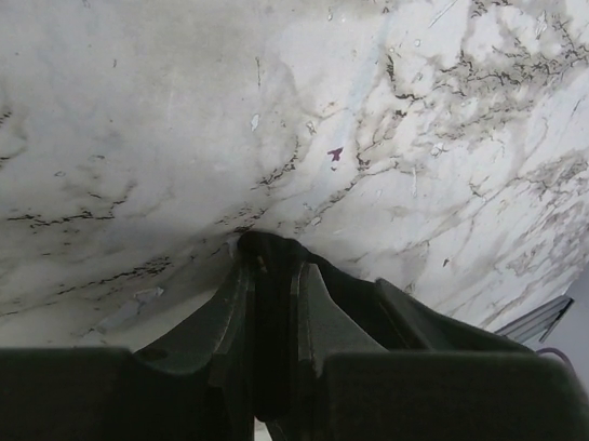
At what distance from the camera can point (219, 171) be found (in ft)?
0.40

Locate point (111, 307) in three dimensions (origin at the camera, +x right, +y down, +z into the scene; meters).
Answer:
(-0.055, 0.026, 0.128)

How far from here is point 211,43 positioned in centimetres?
10.0

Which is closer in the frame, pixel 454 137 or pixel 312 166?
pixel 312 166

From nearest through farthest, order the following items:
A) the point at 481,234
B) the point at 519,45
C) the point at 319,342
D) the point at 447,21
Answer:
the point at 319,342
the point at 447,21
the point at 519,45
the point at 481,234

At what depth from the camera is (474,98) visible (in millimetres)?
182

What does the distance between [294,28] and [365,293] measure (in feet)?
0.35

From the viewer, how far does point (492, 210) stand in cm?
26.6

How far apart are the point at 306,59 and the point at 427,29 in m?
0.05

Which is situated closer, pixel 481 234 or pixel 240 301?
pixel 240 301

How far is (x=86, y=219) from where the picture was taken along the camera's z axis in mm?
107

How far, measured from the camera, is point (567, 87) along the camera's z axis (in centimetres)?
23.1

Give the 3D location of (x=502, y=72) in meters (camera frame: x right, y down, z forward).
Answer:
(0.091, -0.065, 0.183)

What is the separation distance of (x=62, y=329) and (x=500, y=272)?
340 mm

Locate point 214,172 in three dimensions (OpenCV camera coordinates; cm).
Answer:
(-2.3, -1.4, 12.2)

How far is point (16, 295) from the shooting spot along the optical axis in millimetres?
107

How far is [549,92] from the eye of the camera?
22.1cm

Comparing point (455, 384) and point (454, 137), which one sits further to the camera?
point (454, 137)

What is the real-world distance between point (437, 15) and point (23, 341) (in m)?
0.16

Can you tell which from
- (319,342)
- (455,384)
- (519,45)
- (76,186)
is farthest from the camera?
(519,45)

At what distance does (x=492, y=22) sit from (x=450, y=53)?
23mm

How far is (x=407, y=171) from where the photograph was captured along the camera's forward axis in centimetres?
18.3
